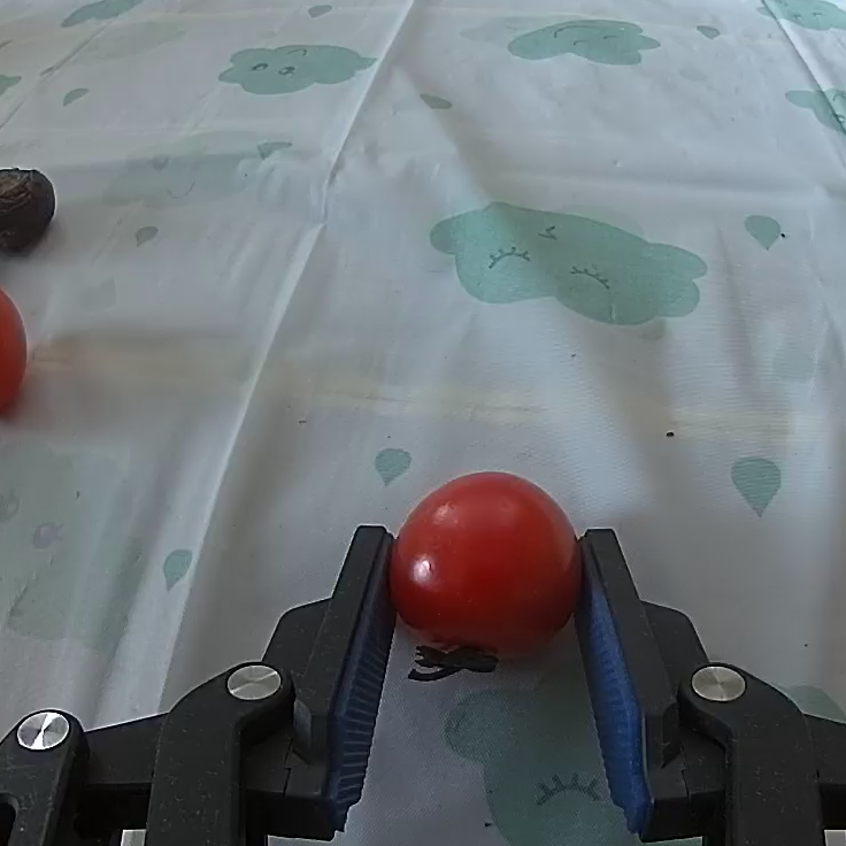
**Question:** Would the dark wrinkled fruit at x=7, y=207 need a longer hook than the red tomato at x=486, y=554 to pull it in to the camera?
**Answer:** yes

**Question:** If every pixel's x is replaced by the image width minus x, which side of the dark wrinkled fruit at x=7, y=207 does the red tomato at x=486, y=554 land on, right or left?
**Answer:** left

**Question:** Counting items across the picture from one side, which side, right or left, should you count from for the red tomato at x=486, y=554 to be counted before the dark wrinkled fruit at x=7, y=207?
**Answer:** right

